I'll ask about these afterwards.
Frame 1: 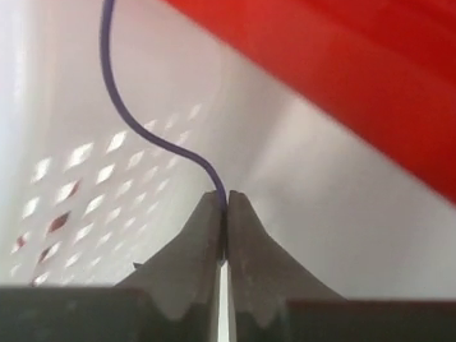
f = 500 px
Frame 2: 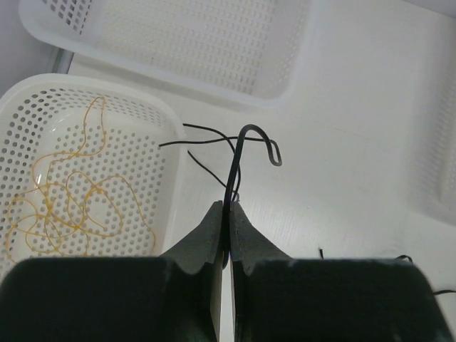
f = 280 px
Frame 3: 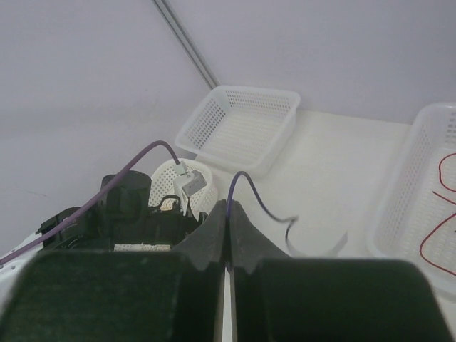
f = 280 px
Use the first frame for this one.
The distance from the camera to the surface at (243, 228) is 4 inches.
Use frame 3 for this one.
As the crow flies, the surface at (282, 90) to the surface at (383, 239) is 19 inches.
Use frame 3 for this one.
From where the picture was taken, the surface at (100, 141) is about 31 inches away.
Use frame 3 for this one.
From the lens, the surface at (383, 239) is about 20 inches away.
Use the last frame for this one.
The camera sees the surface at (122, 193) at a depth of 16 inches.
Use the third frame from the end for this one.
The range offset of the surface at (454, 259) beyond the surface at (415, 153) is 3 inches.
